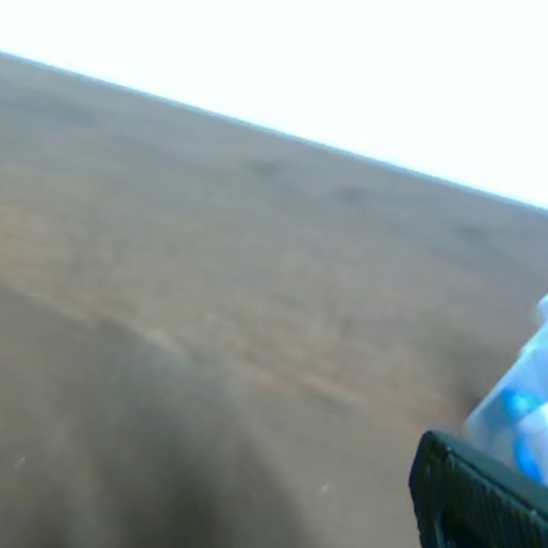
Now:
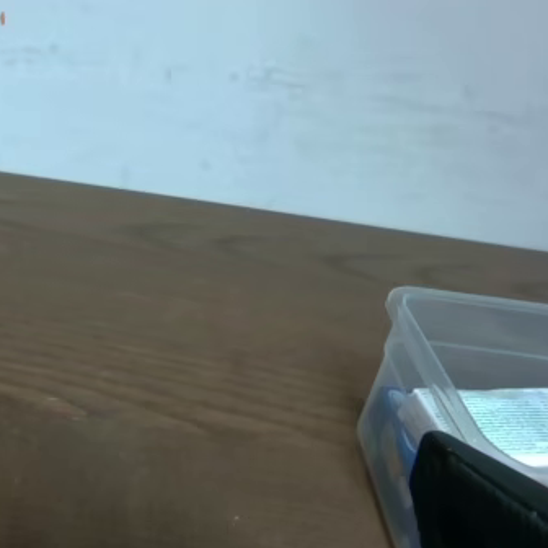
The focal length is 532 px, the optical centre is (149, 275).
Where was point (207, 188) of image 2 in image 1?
[341, 130]
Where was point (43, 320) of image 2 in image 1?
[155, 251]
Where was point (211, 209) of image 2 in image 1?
[340, 154]
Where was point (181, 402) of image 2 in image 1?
[285, 360]
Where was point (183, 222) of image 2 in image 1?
[308, 165]
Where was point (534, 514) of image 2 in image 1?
on the gripper
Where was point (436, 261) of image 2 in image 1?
out of view
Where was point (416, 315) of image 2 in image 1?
out of view
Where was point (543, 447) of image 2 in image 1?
out of view
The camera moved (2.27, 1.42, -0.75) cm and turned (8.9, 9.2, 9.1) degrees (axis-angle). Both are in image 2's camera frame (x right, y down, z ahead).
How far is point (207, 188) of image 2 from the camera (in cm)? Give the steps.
Same point in image 1: (341, 130)
Lens distortion: small
Without the rotation = (341, 130) rotated by (-8.9, -9.2, -9.1) degrees = (228, 200)
Parallax in x = 228 - 207 = 21 px
Pixels from centre = 228 - 149 = 79 px
Depth = (focal length * move right - pixels from centre * move ahead) / parallax = (532 * 2.27 - 79 * (-0.75)) / 21 = (1207.64 - (-59.25)) / 21 = 1266.89 / 21 = 60.3 cm
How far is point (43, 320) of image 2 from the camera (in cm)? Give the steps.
Same point in image 1: (155, 251)
Lens distortion: small
Without the rotation = (155, 251) rotated by (-8.9, -9.2, -9.1) degrees = (72, 340)
Parallax in x = 72 - 43 = 29 px
Pixels from centre = 72 - 149 = -77 px
Depth = (focal length * move right - pixels from centre * move ahead) / parallax = (532 * 2.27 - (-77) * (-0.75)) / 29 = (1207.64 - 57.75) / 29 = 1149.89 / 29 = 39.7 cm
